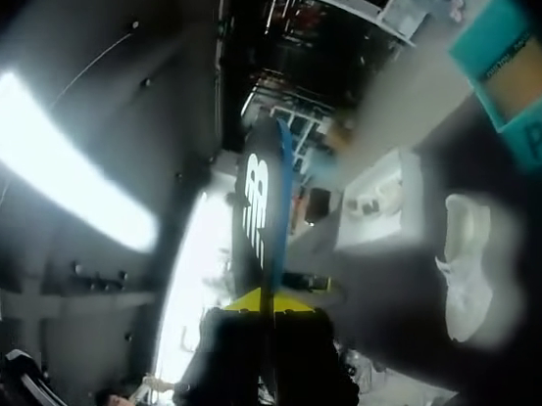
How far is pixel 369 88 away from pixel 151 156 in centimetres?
393.3

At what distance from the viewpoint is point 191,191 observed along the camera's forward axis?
4933 mm

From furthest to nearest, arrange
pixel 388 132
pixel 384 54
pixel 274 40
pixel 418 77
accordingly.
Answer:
pixel 274 40
pixel 384 54
pixel 388 132
pixel 418 77

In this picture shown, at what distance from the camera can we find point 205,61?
109.06 inches

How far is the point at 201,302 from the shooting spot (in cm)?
392.9

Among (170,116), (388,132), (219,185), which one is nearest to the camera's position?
(388,132)

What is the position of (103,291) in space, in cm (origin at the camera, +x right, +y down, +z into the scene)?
(-270.2, 137.8, 228.2)

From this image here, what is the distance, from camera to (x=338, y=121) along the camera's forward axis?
3.133 meters

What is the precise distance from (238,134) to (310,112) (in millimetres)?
2475

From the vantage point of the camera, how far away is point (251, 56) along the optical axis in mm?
4020

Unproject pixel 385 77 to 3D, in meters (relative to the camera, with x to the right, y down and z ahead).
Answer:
(1.661, -1.848, 2.267)

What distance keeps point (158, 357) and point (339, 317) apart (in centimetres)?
495.2

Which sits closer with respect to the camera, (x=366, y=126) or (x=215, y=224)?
(x=366, y=126)

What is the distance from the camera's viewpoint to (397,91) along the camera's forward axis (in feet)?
6.384

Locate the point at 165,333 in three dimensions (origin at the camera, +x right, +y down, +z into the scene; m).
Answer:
(-2.389, 2.899, 3.526)

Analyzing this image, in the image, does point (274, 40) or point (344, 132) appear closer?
point (344, 132)

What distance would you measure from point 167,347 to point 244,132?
5.604 metres

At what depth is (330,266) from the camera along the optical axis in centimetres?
100.2

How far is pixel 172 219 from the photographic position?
4584mm

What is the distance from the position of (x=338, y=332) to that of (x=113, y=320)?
4.167 m

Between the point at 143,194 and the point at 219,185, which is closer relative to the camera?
the point at 143,194

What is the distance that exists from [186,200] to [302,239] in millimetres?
3936

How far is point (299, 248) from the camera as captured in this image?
166.6 centimetres
